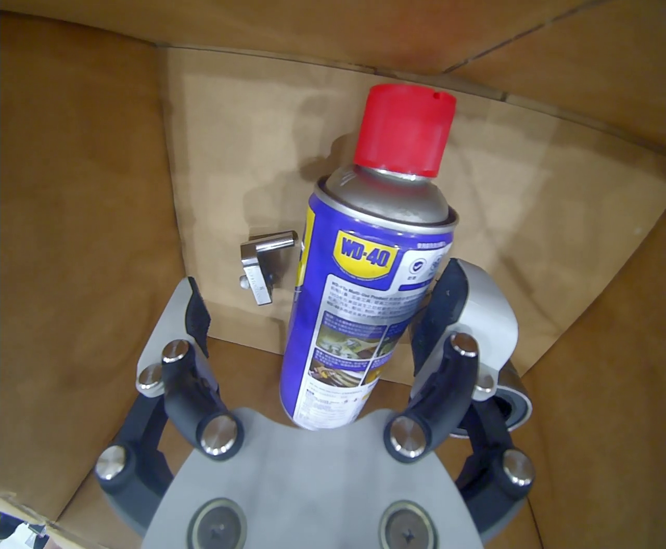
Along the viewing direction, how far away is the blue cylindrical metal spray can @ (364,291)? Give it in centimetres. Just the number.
9.5

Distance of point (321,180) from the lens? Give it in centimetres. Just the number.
10.1

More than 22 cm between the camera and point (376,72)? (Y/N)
N.

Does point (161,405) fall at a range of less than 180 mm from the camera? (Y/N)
Y.

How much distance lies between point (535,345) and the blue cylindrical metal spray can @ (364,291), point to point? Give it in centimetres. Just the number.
16.9

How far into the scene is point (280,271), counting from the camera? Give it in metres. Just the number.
0.178

